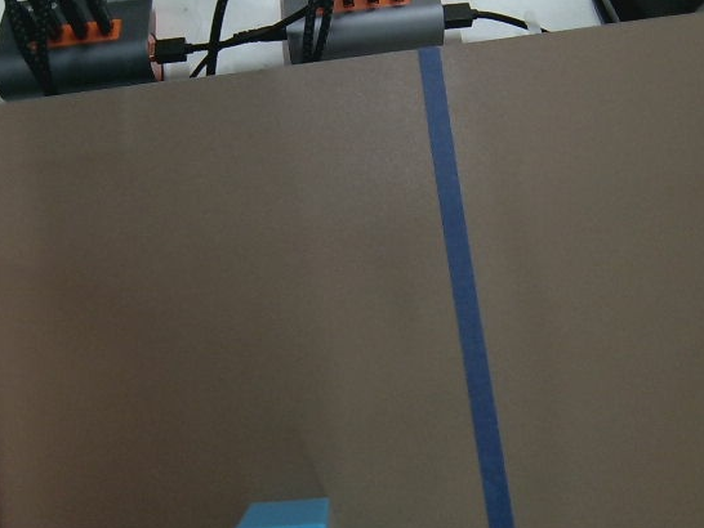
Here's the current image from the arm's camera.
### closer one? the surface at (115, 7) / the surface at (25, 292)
The surface at (25, 292)

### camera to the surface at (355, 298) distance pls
~25.2 centimetres

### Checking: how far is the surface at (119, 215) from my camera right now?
~25.6 centimetres

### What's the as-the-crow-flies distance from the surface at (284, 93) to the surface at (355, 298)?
~9.7 centimetres

